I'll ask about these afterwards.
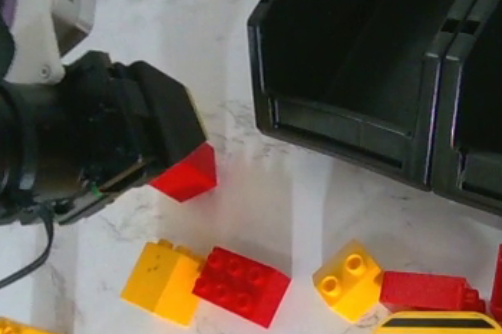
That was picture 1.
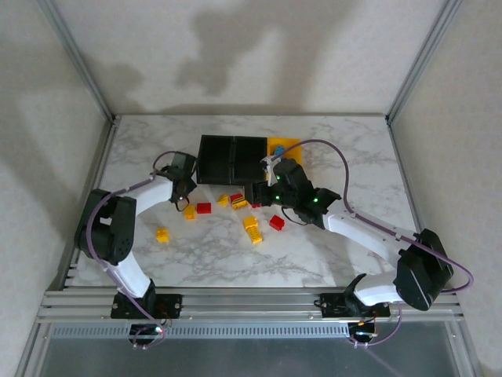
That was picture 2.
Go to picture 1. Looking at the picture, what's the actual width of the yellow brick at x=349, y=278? About 3.1 cm.
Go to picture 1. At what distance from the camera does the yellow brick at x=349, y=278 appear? About 27.5 cm.
